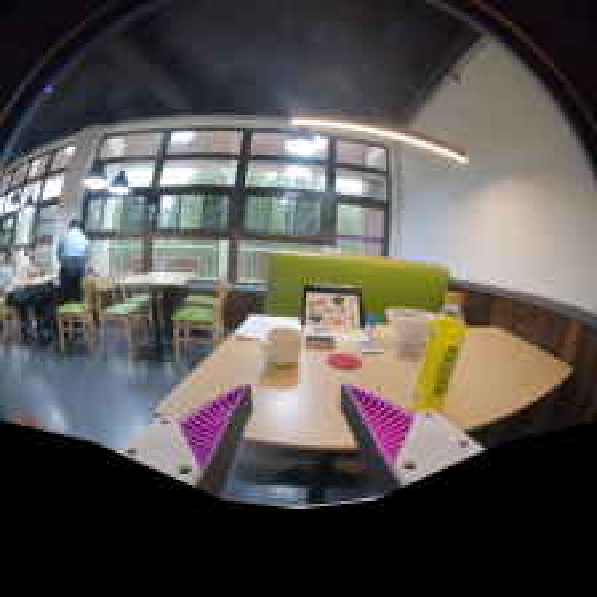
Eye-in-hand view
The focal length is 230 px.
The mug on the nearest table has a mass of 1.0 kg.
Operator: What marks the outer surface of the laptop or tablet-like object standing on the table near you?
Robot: Colourful sticker-like pictures
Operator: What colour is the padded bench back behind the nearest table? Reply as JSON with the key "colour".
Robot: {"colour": "green"}
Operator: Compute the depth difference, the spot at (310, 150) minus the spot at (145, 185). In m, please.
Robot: -0.54 metres.
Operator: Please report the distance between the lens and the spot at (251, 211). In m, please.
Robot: 3.17 metres.
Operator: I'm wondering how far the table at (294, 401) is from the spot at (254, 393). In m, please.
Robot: 0.08 metres.
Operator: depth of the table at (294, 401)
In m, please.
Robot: 0.39 metres.
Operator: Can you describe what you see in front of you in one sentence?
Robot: My gripper is facing a wooden table with a mug, a bowl, a drink bottle and a few other items on it, in a cafe-like room with large windows and a few people in the background.
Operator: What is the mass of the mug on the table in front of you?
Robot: 1.0 kg
